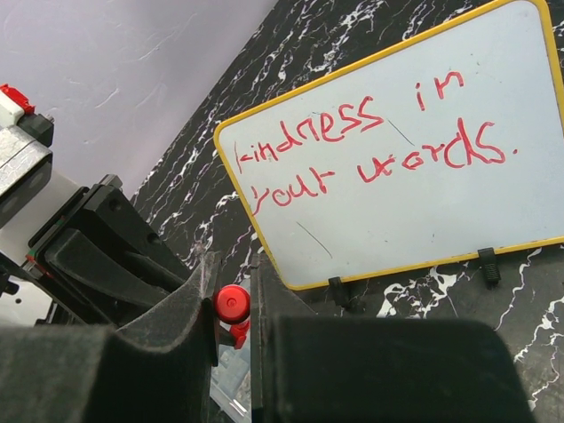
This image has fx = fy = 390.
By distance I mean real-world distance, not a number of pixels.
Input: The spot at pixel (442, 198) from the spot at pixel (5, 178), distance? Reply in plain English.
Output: From the spot at pixel (442, 198) to the spot at pixel (5, 178) it is 33.6cm.
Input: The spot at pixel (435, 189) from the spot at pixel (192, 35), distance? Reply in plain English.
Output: From the spot at pixel (435, 189) to the spot at pixel (192, 35) it is 66.1cm.
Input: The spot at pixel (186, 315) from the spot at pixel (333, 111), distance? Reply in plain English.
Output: From the spot at pixel (186, 315) to the spot at pixel (333, 111) it is 30.2cm.
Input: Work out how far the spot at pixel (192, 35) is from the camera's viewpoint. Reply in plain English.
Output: The spot at pixel (192, 35) sits 81.0cm from the camera.
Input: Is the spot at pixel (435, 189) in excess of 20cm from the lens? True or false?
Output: True.
